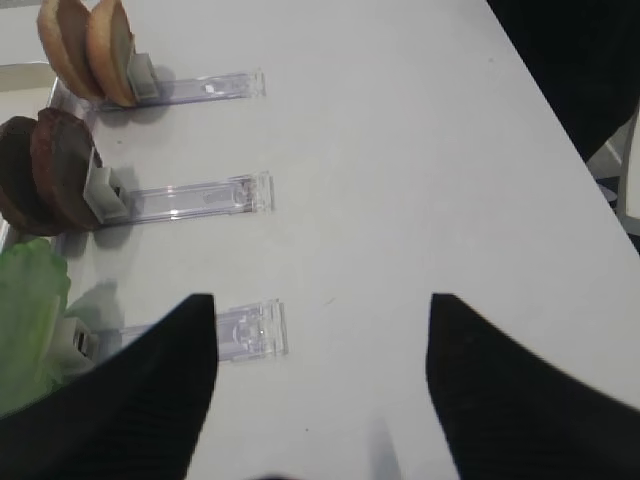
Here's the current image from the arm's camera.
I need to move sideways to line up with the slice at <63, 19>, and the move is nineteen centimetres to the left.
From where the picture was taken, the slice at <63, 19> is about thirty-six centimetres away.
